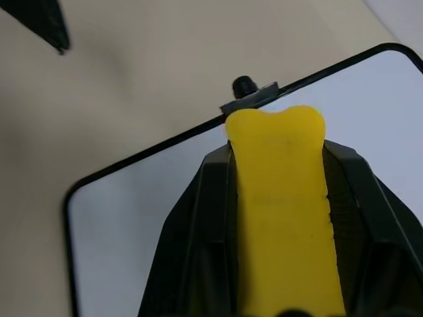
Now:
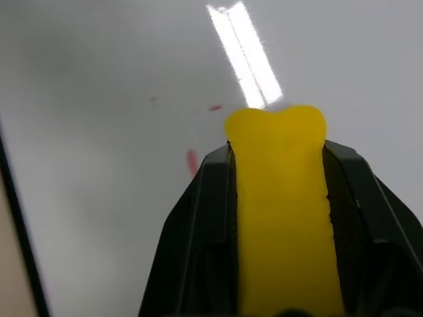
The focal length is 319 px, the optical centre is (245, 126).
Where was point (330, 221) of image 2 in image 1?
on the gripper
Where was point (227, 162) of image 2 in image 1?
on the gripper
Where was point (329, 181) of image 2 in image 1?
on the gripper
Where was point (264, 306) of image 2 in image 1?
moved
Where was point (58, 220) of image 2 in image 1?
out of view
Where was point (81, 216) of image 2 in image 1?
out of view
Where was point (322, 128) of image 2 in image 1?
moved
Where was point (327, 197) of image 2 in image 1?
on the gripper
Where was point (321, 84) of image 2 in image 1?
out of view
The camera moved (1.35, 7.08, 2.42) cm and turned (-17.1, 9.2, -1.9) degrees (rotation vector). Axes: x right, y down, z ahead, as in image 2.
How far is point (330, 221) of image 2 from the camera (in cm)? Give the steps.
Same point in image 1: it moves with the camera, so can't triangulate
Depth: about 8.1 cm
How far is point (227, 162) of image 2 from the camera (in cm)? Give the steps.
Same point in image 1: it moves with the camera, so can't triangulate
Depth: about 8.3 cm
